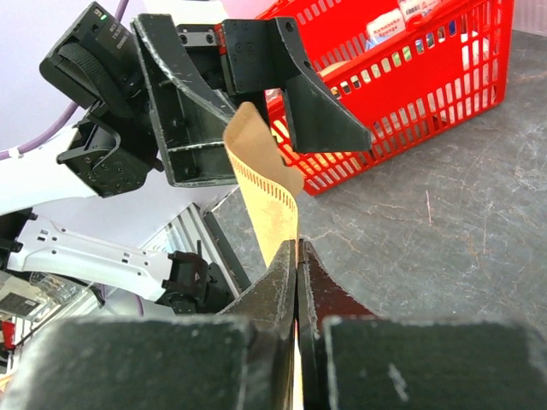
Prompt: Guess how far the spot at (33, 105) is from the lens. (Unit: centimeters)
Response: 67.0 centimeters.

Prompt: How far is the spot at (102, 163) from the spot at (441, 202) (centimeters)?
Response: 47.2 centimeters.

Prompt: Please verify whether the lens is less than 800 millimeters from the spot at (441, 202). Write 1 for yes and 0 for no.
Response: 1

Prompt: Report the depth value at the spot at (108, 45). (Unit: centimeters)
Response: 28.1 centimeters.

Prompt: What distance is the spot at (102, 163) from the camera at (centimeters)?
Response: 34.9 centimeters.

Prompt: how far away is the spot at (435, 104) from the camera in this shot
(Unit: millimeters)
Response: 567 millimeters.

